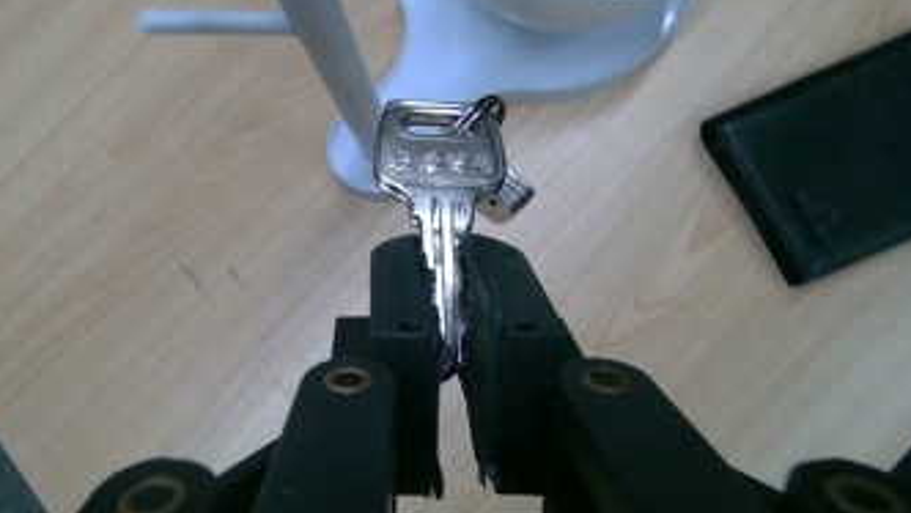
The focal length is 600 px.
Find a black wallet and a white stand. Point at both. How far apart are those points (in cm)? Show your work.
Black wallet: pixel (835, 152), depth ≈ 28.9 cm
White stand: pixel (467, 56), depth ≈ 33.4 cm
Difference in the image plane ≈ 18.4 cm
Depth difference = 33.4 - 28.9 = 4.5 cm
Total distance = √(difference in the image plane² + depth difference²) = √(18.4² + 4.5²) = 18.9 cm
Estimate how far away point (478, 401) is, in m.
0.09
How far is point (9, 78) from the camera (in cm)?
39.8
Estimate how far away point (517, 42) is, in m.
0.33
